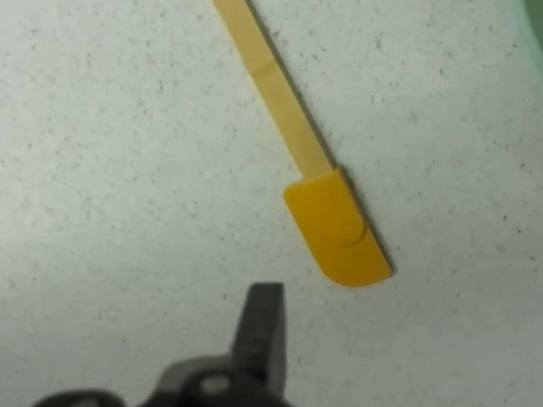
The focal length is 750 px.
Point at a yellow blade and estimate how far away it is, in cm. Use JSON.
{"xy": [324, 211], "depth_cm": 40.0}
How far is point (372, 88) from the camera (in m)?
0.372
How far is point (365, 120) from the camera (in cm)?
38.0
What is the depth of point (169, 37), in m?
0.373
